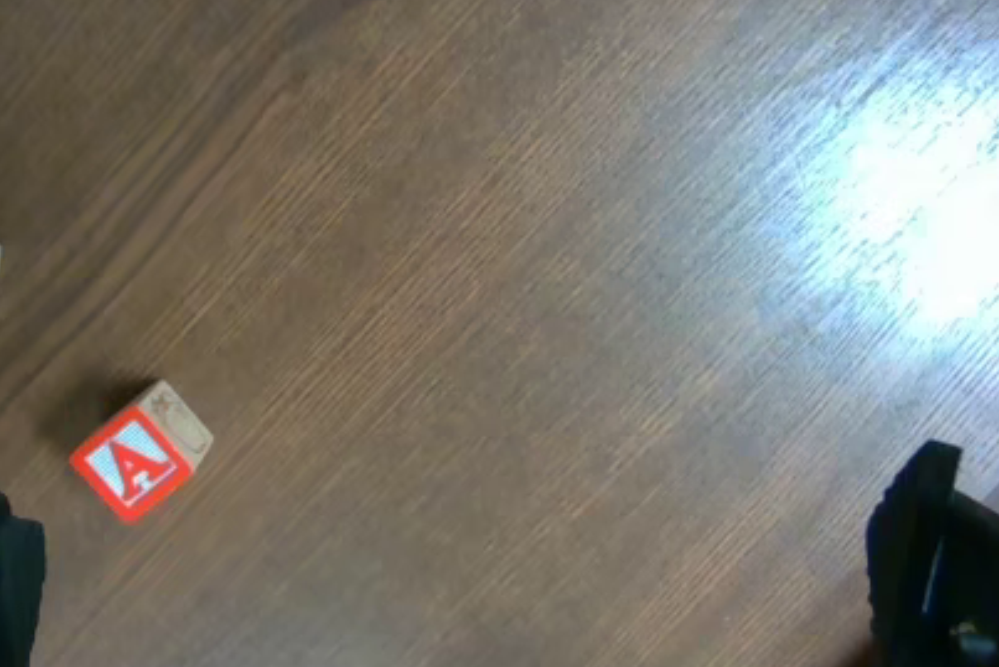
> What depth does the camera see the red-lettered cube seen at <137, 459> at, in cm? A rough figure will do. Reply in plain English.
The distance between the camera and the red-lettered cube seen at <137, 459> comes out to 26 cm.
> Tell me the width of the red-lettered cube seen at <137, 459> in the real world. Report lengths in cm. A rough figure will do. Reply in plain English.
The real-world width of the red-lettered cube seen at <137, 459> is close to 4 cm.
